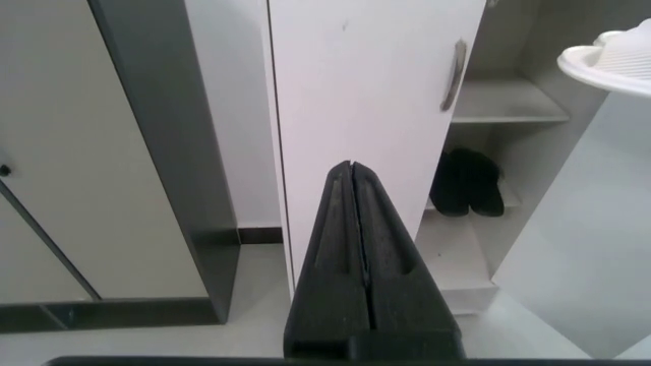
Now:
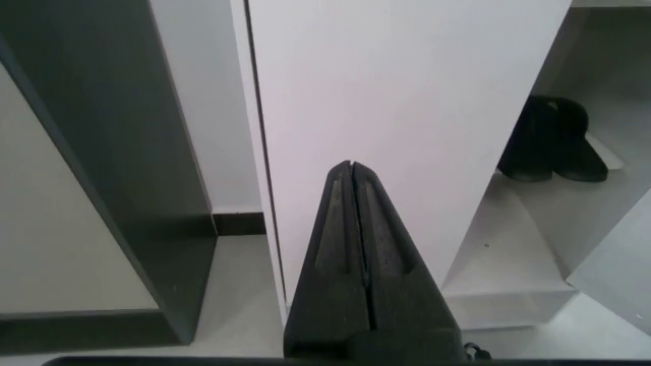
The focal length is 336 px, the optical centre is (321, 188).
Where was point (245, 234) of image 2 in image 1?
[261, 243]
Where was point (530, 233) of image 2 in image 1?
[472, 246]
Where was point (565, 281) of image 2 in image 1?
[490, 280]
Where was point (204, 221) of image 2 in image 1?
[232, 233]
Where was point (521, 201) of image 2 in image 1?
[469, 221]
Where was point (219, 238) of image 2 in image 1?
[242, 246]
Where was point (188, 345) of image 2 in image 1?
[224, 324]
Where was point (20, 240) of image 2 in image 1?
[133, 252]
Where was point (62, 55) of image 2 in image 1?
[173, 149]
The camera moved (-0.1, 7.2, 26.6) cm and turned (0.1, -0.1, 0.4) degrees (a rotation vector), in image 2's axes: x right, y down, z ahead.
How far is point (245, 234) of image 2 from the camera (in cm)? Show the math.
Match in image 1: (261, 243)
Lens distortion: small
Corrected for the turn = (261, 243) rotated by (-0.1, 0.1, -0.4) degrees = (262, 244)
Shift in x = 262 - 245 = 17 px
Pixels from centre = 262 - 321 = -59 px
Depth = (focal length * move right - pixels from centre * move ahead) / shift = (336 * (-0.1) - (-59) * 26.6) / 17 = (-33.6 - (-1569.4)) / 17 = 1535.8 / 17 = 90.3 cm
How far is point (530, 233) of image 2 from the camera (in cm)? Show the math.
Match in image 1: (472, 246)
Lens distortion: small
Corrected for the turn = (472, 246) rotated by (-0.1, 0.1, -0.4) degrees = (473, 246)
Shift in x = 473 - 530 = -57 px
Pixels from centre = 473 - 321 = 152 px
Depth = (focal length * move right - pixels from centre * move ahead) / shift = (336 * (-0.1) - 152 * 26.6) / (-57) = (-33.6 - 4043.2) / (-57) = -4076.8 / (-57) = 71.5 cm
